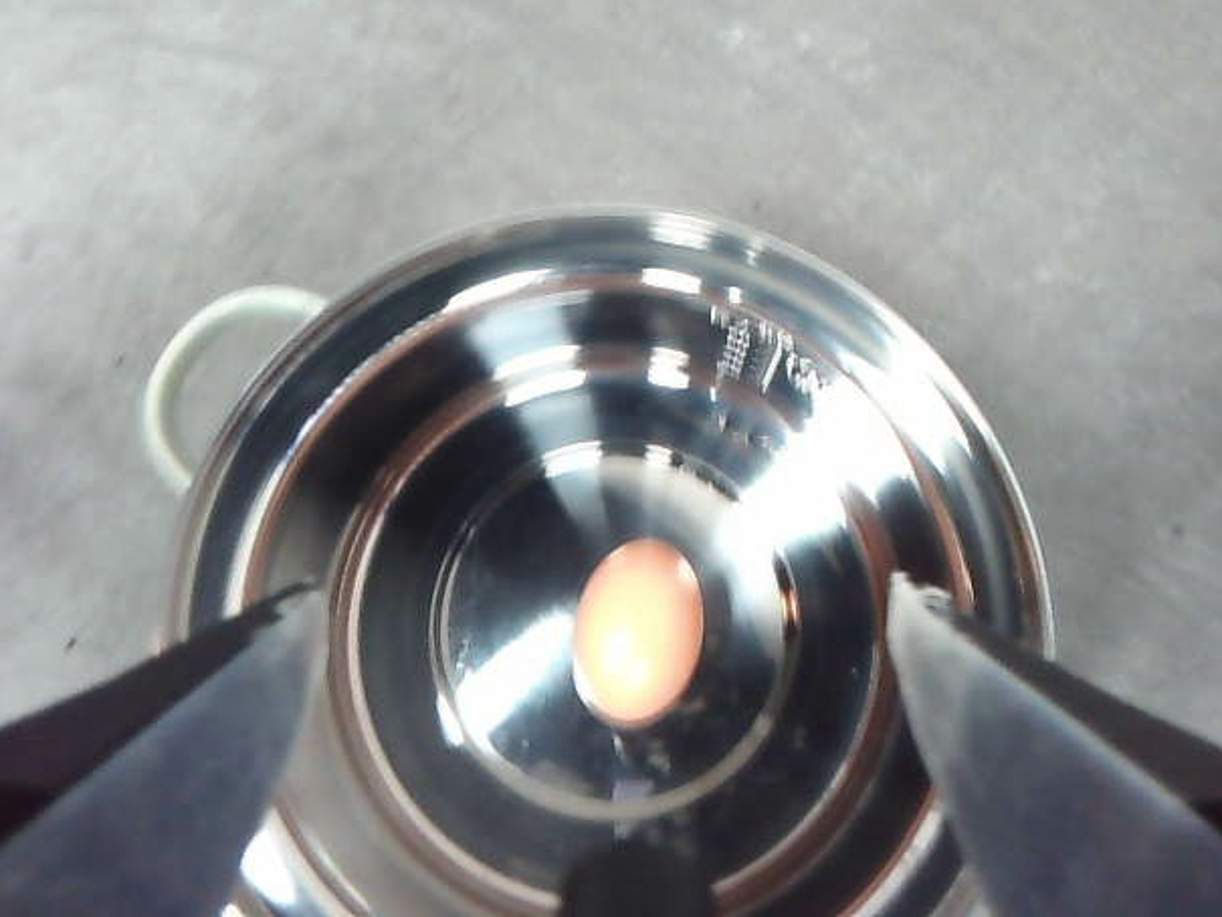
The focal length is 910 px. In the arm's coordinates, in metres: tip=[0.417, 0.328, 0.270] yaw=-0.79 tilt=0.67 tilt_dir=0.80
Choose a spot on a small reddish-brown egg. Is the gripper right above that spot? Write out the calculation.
Small reddish-brown egg: at (639, 631)
Where the gripper would land: (630, 666)
Error right in the picture ≈ 0.003 m
Error up in the picture ≈ 0.013 m
Picture right, in the arm's axes = (cos(yaw), sin(yaw)) = (cos(-0.79), sin(-0.79)) = (0.704, -0.710)
Picture up, in the arm's axes = (-sin(yaw), cos(yaw)) = (0.710, 0.704)
Move = error right × picture right + error up × picture up = 0.003 × (0.704, -0.710) + 0.013 × (0.710, 0.704) = (0.011, 0.007) m
Goal = tip + move = (0.417, 0.328) + (0.011, 0.007) = (0.428, 0.335) m
Distance to move = √(0.011² + 0.007²) = 0.013 m
Lined up (within 0.02 m)? 0.013 < 0.02, so yes
